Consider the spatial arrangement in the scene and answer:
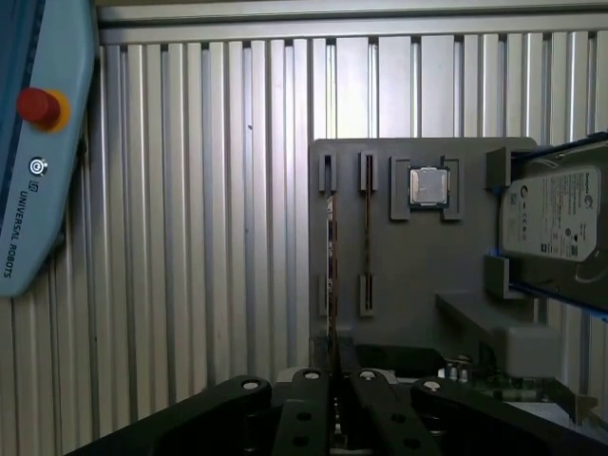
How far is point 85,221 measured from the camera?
1.190 feet

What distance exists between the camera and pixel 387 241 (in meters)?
0.344

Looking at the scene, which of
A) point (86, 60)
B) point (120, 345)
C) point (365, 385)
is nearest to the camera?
point (365, 385)

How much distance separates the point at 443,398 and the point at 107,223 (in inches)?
13.82

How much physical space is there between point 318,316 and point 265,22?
0.282 m

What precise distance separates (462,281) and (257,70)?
0.272m

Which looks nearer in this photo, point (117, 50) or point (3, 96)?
point (3, 96)

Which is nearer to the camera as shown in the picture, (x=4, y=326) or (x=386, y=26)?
(x=386, y=26)

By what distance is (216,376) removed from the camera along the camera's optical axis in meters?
0.363

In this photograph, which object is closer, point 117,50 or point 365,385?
point 365,385

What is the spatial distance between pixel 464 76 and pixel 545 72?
0.074 metres

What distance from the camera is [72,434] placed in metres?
0.374

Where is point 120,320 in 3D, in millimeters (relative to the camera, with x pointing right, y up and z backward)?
(-181, -87, -365)

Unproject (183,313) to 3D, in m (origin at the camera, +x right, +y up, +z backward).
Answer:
(-0.116, -0.079, -0.361)

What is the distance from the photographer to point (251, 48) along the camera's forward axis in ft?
1.151

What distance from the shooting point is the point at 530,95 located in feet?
1.109

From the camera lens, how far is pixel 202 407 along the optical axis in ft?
0.308

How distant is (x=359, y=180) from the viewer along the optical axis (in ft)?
1.121

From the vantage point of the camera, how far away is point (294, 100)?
35.0 cm

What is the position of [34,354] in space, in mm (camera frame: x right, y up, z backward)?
(-273, -124, -376)

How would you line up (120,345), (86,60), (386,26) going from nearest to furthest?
(86,60)
(386,26)
(120,345)

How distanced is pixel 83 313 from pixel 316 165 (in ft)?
0.889

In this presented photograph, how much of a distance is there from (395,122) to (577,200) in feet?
0.533
